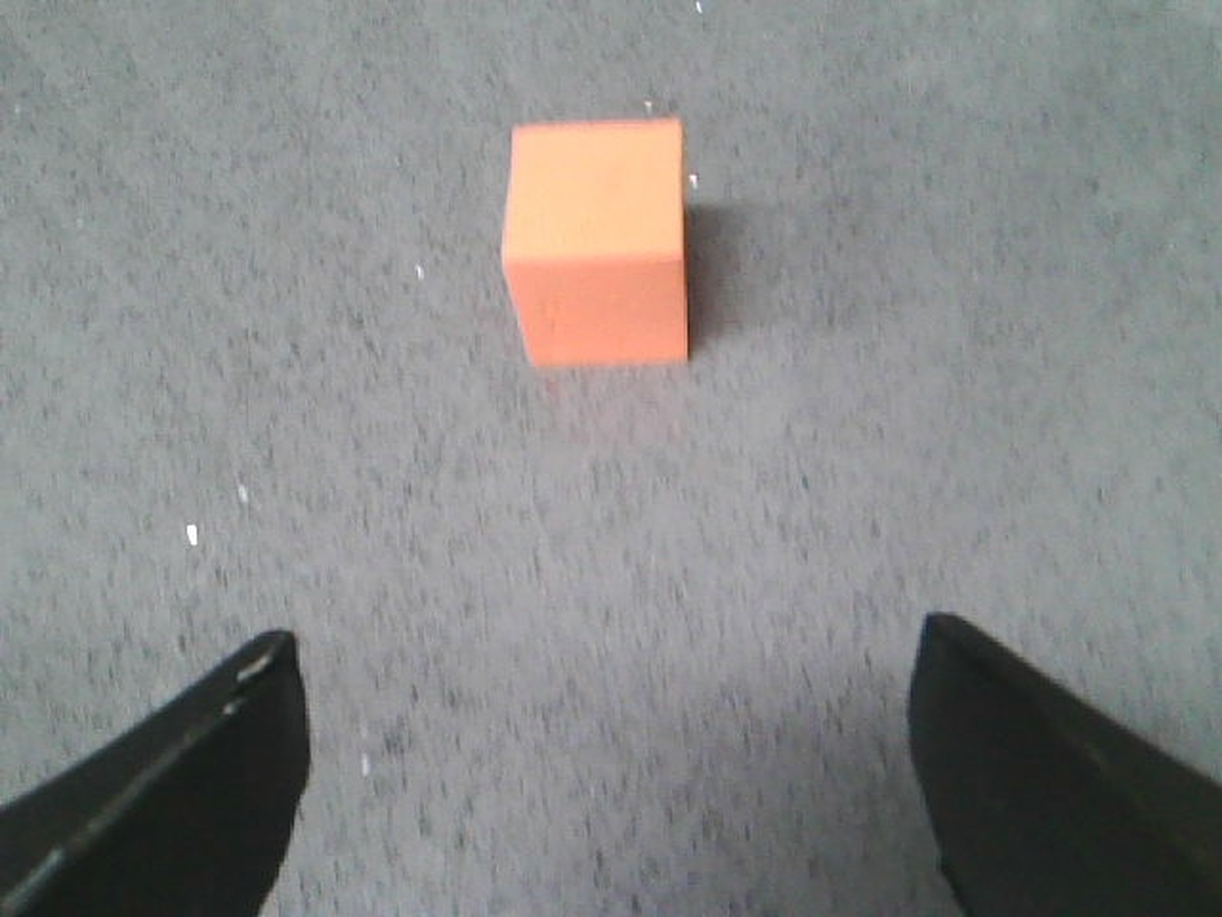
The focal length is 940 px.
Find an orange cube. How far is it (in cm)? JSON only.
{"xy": [592, 249], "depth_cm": 30.2}
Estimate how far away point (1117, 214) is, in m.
0.365
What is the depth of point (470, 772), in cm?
28.6
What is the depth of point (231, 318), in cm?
38.4
